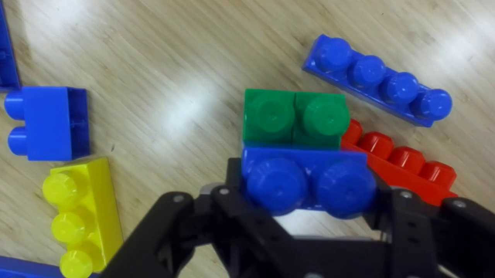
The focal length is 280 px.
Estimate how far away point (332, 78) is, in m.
0.25
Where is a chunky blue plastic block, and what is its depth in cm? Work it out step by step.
Position in the image: (354, 72)
Edge pixels: (311, 48), (446, 116)
Size in pixels = √((446 − 311)² + (116 − 48)²) = 151 px
True size ≈ 12.7 cm
Depth = focal length × true size / size in pixels = 280 × 12.7 / 151 = 23.5 cm
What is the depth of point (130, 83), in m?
0.27
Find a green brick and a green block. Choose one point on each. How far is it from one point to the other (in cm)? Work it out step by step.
Green brick: at (268, 104), depth ≈ 16.0 cm
Green block: at (322, 111), depth ≈ 15.9 cm
Difference in the image plane ≈ 3.0 cm
Depth difference = 16.0 − 15.9 = 0.1 cm
Straight-line distance = √(difference in the image plane² + depth difference²) = √(3.0² + 0.1²) = 3.0 cm
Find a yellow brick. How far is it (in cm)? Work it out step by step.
Position in the image: (78, 187)
Edge pixels: (51, 227), (117, 212)
Size in pixels = √((117 − 51)² + (227 − 212)²) = 68 px
True size ≈ 6.0 cm
Depth = focal length × true size / size in pixels = 280 × 6.0 / 68 = 24.7 cm
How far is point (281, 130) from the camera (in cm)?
16.2
